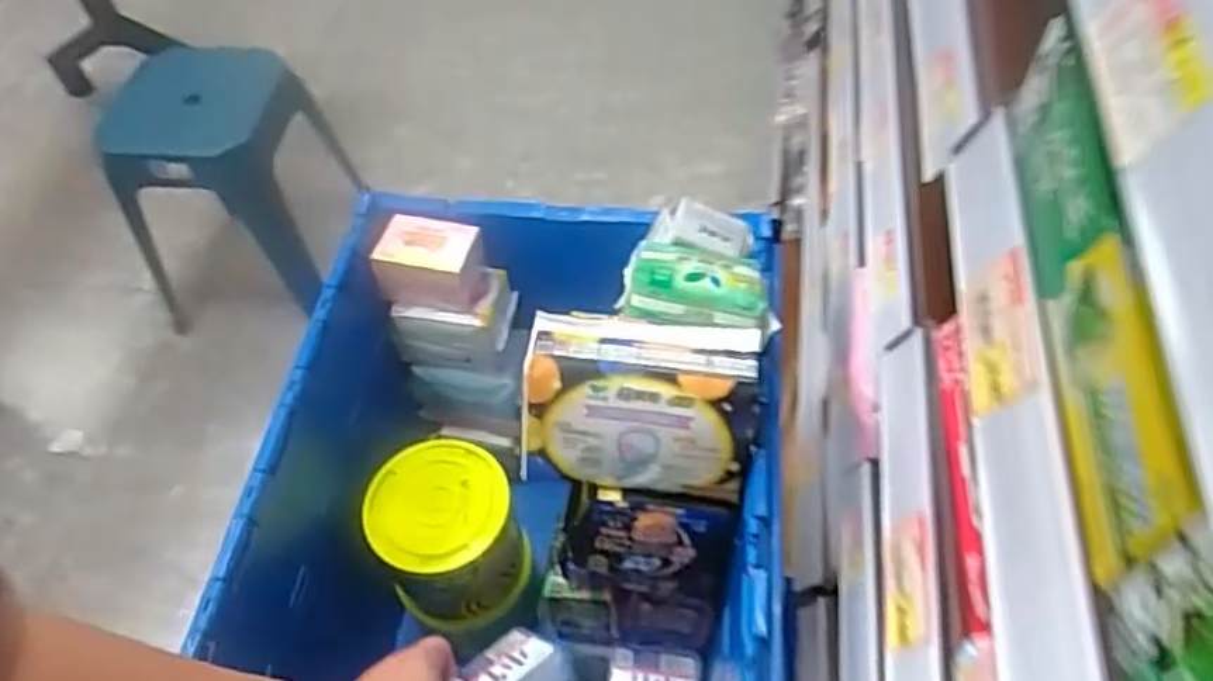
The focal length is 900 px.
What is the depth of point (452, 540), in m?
0.831
